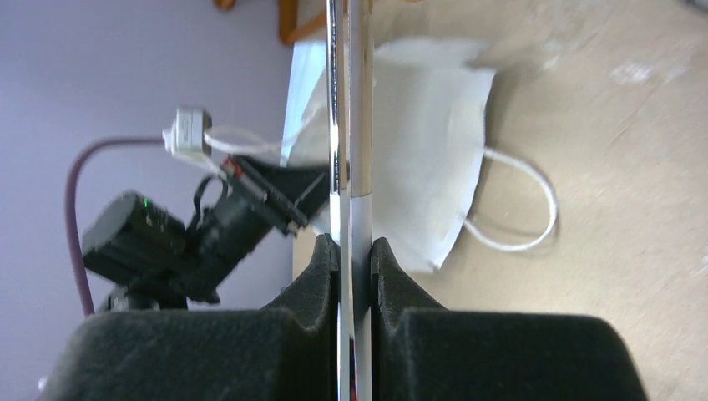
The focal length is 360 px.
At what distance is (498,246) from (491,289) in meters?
0.046

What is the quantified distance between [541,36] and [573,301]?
0.758 ft

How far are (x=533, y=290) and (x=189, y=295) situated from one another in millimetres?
321

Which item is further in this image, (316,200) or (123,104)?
(123,104)

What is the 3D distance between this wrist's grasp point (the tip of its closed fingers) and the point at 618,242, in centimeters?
23.1

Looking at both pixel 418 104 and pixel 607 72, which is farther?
pixel 418 104

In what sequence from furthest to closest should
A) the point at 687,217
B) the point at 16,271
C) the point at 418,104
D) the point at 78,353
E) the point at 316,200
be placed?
the point at 16,271, the point at 418,104, the point at 316,200, the point at 687,217, the point at 78,353

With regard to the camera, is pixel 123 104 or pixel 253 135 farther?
pixel 253 135

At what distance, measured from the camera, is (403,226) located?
45.3 centimetres

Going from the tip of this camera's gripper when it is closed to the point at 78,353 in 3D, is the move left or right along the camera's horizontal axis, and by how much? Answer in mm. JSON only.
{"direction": "left", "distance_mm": 25}

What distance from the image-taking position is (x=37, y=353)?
1.975 ft

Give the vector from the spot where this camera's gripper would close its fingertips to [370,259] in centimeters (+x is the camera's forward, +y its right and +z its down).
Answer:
(-3.4, 0.4, 0.1)

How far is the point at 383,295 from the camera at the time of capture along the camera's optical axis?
86mm

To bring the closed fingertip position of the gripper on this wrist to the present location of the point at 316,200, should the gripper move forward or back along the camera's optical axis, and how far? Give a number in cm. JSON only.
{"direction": "forward", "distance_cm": 21.9}

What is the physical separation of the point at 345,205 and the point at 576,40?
282mm

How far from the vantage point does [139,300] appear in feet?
1.055

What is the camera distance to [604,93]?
0.902 ft

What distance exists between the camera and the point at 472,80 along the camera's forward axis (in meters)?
0.370

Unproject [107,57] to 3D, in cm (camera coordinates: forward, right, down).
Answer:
(61.3, -43.7, -25.5)

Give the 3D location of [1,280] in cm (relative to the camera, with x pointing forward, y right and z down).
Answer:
(56.8, -57.3, 11.9)

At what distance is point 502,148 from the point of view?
13.87 inches

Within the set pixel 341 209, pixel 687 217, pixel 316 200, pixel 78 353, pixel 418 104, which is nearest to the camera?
pixel 78 353

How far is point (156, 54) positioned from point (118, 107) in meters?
0.118

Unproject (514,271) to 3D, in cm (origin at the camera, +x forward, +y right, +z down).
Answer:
(34.4, 14.7, 6.4)

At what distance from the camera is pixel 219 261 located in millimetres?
344

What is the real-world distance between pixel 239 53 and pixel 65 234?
459 mm

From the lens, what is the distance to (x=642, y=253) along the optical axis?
25.8 centimetres
